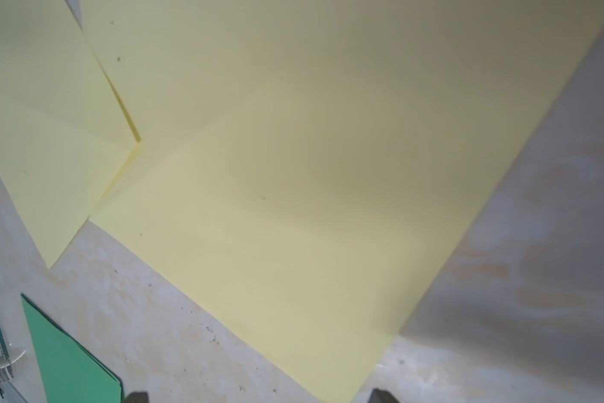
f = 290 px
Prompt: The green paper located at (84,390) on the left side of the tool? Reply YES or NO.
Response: YES

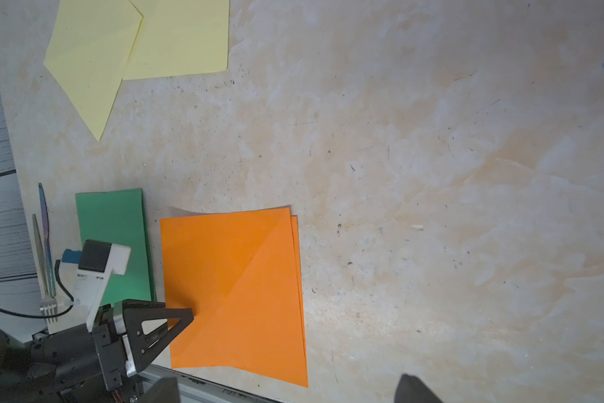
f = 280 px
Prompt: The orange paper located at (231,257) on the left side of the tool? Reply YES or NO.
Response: YES

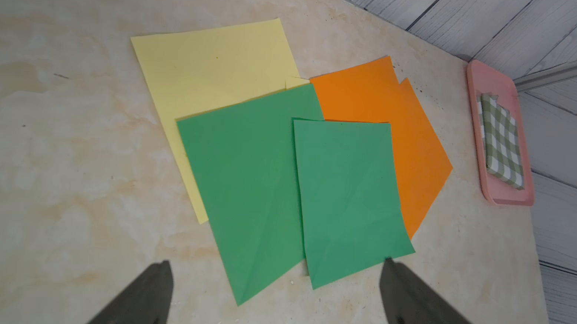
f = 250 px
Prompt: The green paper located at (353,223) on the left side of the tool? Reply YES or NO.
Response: NO

